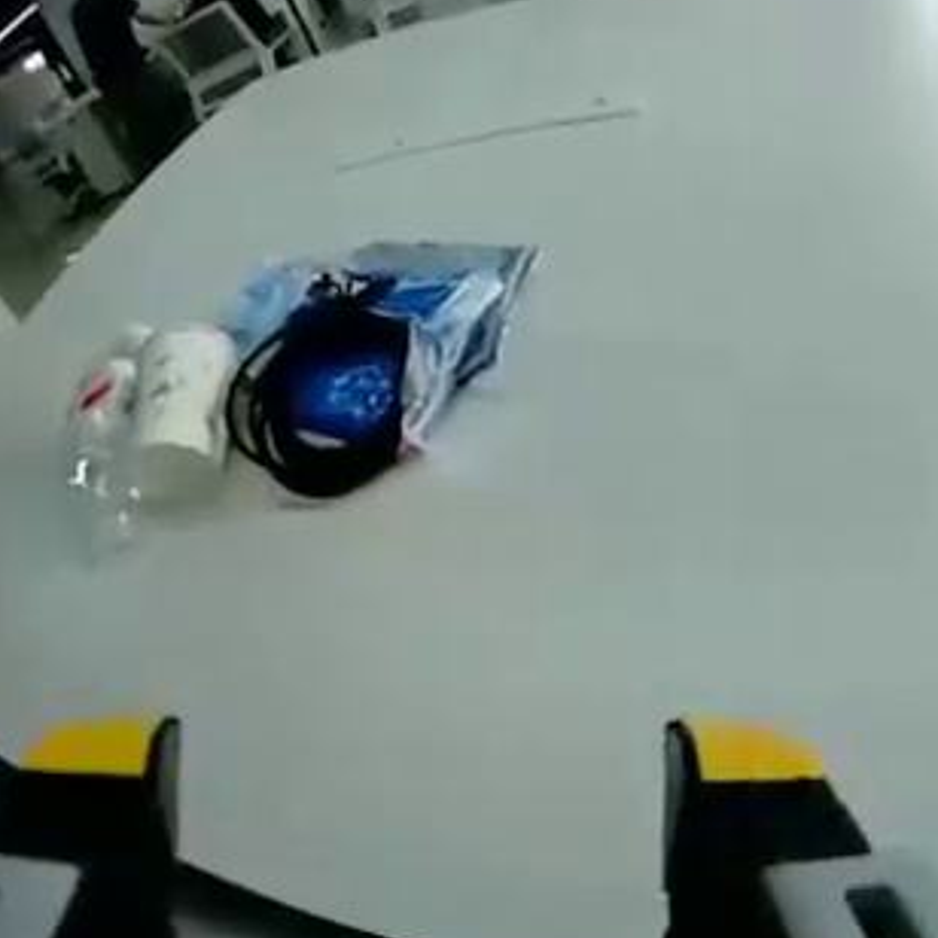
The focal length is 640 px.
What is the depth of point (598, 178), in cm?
41.5
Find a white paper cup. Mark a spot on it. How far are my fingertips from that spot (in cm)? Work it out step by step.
Where the fingertips would meet: at (465, 708), depth ≈ 12.8 cm
White paper cup: at (184, 360), depth ≈ 33.9 cm
Ahead = object depth - fingertip depth = 33.9 - 12.8 = 21.1 cm
Right of the fingertips ≈ -13.8 cm
Down from the fingertips ≈ -10.4 cm
Total distance = √(ahead² + right² + down²) = √(21.1² + (-13.8)² + (-10.4)²) = 27.3 cm
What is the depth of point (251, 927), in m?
0.19
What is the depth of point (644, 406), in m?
0.28
